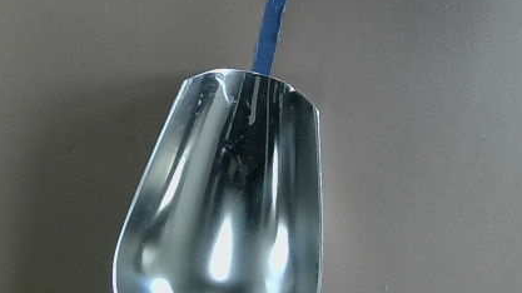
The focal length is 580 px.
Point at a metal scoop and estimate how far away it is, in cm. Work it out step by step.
Location: (217, 268)
Endpoints: (120, 236), (321, 236)
Apparent size = 321 - 120 = 201 px
Real size ≈ 9.8 cm
Depth = focal length * real size / apparent size = 580 * 9.8 / 201 = 28.3 cm
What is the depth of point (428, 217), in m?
0.304
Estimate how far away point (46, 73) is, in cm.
31.5
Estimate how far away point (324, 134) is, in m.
0.307
